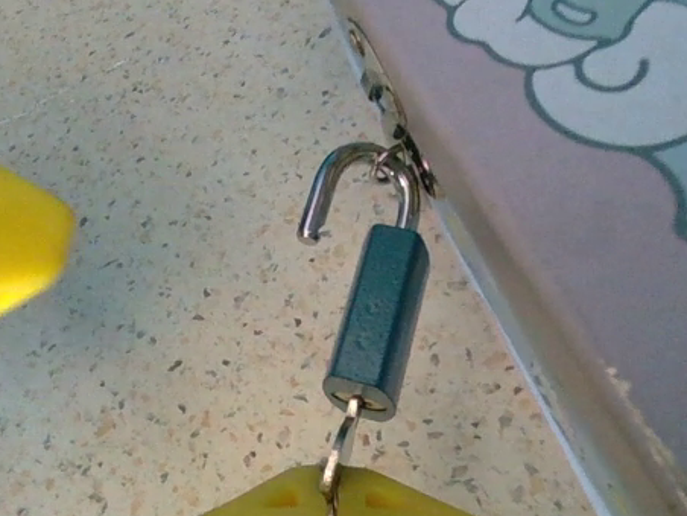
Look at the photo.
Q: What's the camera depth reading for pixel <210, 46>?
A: Estimated at 22.8 centimetres.
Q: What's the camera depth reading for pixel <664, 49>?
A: Estimated at 6.6 centimetres.
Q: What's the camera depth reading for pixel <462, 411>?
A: Estimated at 12.7 centimetres.
